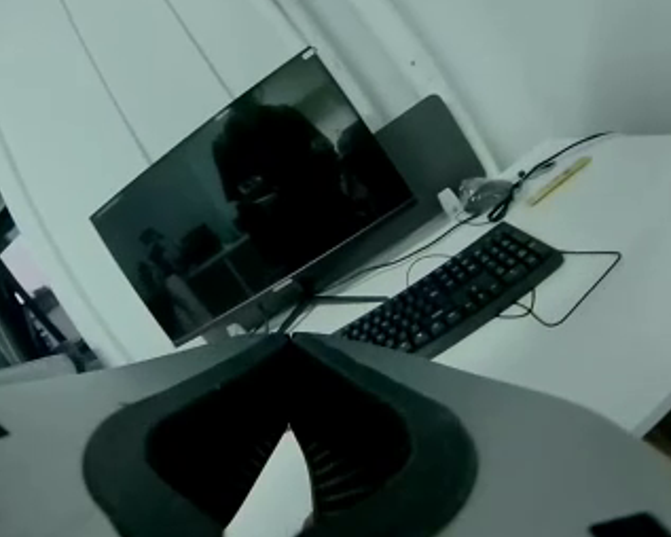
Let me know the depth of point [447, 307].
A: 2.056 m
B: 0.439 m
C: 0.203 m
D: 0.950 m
B
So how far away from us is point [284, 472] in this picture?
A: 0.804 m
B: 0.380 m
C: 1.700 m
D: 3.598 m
B
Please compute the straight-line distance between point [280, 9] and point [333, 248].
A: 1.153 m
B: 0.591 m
B
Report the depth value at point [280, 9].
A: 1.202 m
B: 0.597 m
B
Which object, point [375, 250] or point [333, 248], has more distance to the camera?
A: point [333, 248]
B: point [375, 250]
B
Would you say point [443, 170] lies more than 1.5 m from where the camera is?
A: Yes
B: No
B
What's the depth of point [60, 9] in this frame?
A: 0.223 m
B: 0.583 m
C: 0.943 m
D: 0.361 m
B
